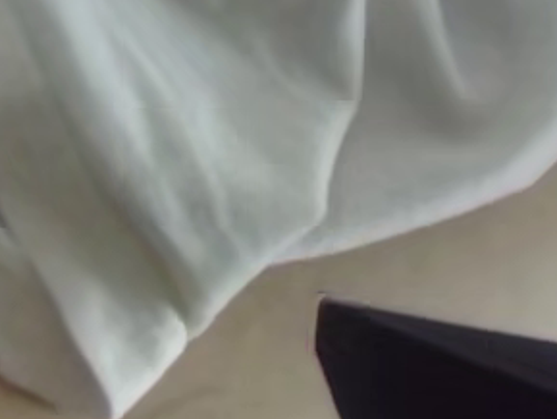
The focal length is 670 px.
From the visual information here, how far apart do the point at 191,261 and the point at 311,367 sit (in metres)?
0.037

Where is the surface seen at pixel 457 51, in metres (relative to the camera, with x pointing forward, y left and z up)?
(0.174, -0.050, 0.042)

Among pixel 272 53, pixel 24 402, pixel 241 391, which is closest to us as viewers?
pixel 24 402

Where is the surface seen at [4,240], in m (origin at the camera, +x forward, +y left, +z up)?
(0.125, 0.054, -0.007)

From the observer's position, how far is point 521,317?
0.182 m

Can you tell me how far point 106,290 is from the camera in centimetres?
13.2

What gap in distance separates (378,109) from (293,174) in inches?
1.29

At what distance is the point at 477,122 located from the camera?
173 millimetres

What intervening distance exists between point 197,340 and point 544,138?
10.4 cm

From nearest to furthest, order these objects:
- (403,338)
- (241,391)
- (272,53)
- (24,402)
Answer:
(403,338), (24,402), (241,391), (272,53)

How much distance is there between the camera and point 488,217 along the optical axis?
0.600 feet

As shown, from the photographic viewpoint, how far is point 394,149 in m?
0.172

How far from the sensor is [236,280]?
0.146 m

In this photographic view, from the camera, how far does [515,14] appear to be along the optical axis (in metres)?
0.169

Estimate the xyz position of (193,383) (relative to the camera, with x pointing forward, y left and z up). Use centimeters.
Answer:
(13.7, 1.7, -3.7)

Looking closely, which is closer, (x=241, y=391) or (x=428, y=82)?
(x=241, y=391)

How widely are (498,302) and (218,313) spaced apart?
0.273 feet

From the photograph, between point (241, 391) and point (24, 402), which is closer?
point (24, 402)

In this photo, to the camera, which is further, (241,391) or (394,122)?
(394,122)

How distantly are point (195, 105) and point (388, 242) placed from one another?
5.9 centimetres

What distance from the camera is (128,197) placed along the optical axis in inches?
5.44

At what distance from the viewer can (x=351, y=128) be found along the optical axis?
16.7 centimetres
